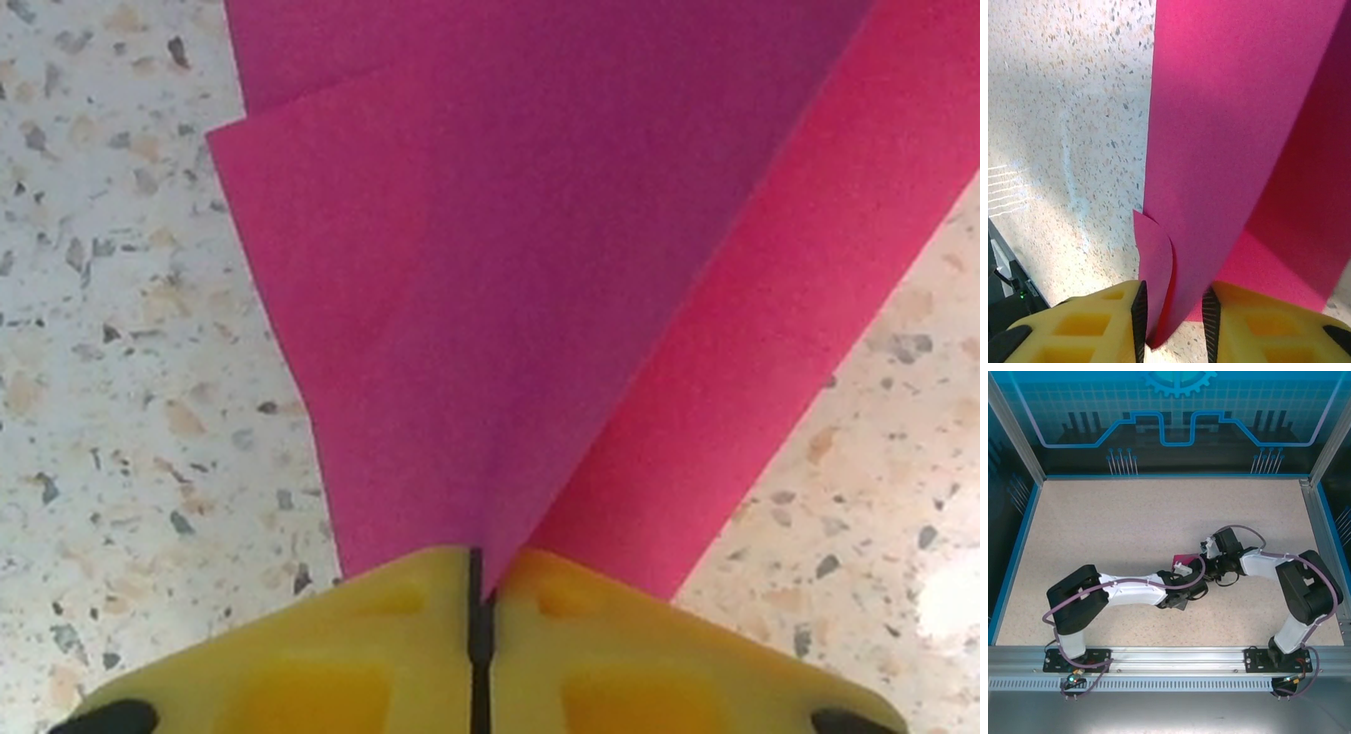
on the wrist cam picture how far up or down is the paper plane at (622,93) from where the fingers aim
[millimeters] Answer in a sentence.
I'd say 41 mm up.
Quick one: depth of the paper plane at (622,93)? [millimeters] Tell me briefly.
Around 99 mm.
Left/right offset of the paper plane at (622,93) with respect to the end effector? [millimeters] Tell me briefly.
Probably 14 mm to the right.
